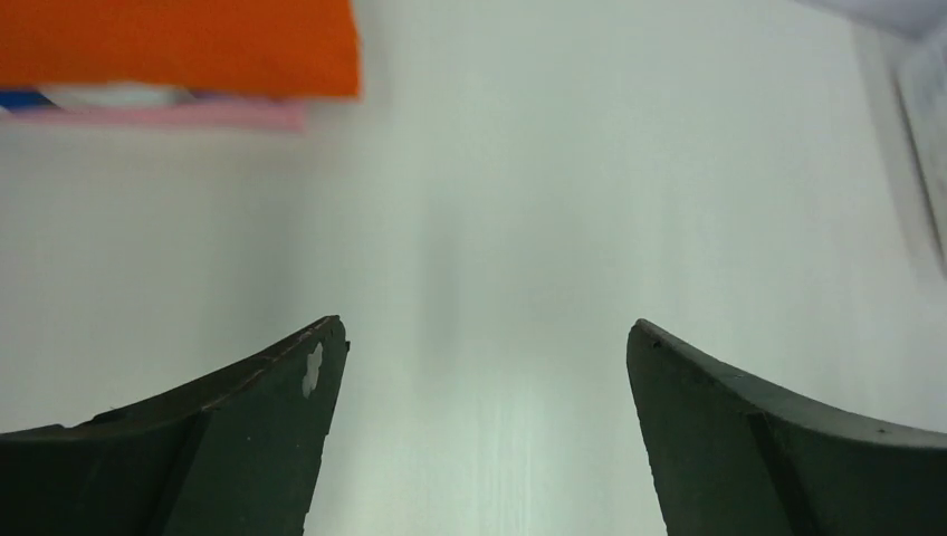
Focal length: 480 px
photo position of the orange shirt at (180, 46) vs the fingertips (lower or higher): higher
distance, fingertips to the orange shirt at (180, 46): 26.6 centimeters
